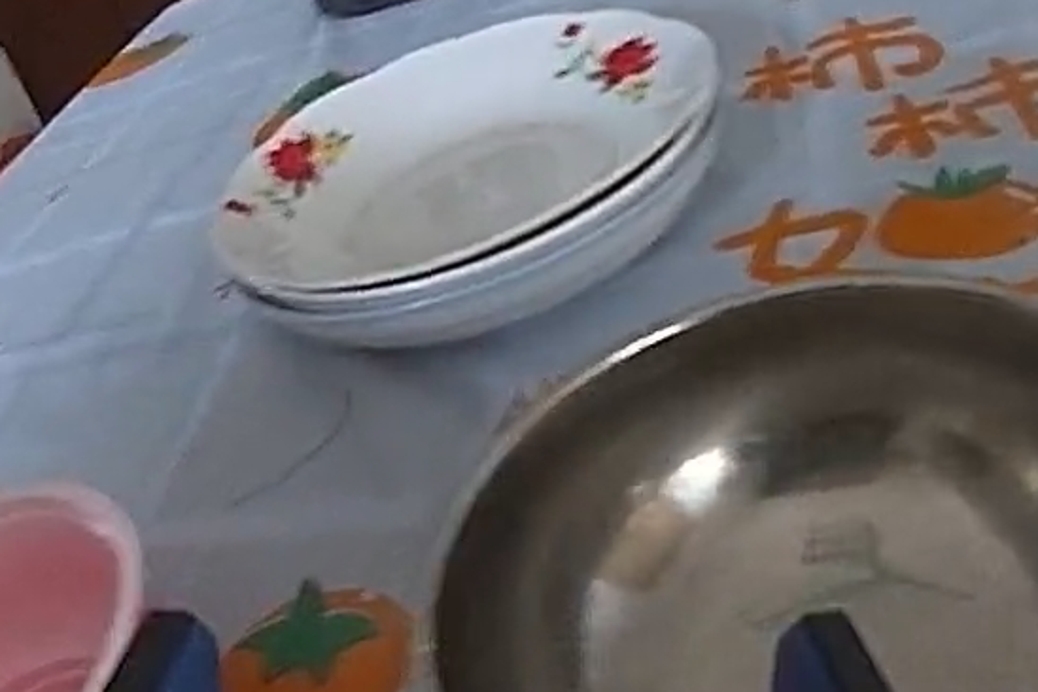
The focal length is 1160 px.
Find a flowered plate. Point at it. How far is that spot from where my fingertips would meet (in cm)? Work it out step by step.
Where the fingertips would meet: pixel (499, 663), depth ≈ 12.9 cm
Flowered plate: pixel (464, 146), depth ≈ 43.3 cm
Forward = object depth - fingertip depth = 43.3 - 12.9 = 30.4 cm
Right of the fingertips ≈ -1.1 cm
Down from the fingertips ≈ -11.1 cm
Straight-line distance = sqrt(forward^2 + right^2 + down^2) = sqrt(30.4^2 + (-1.1)^2 + (-11.1)^2) = 32.4 cm
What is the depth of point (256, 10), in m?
0.82
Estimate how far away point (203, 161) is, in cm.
57.8
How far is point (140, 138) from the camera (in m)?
0.66
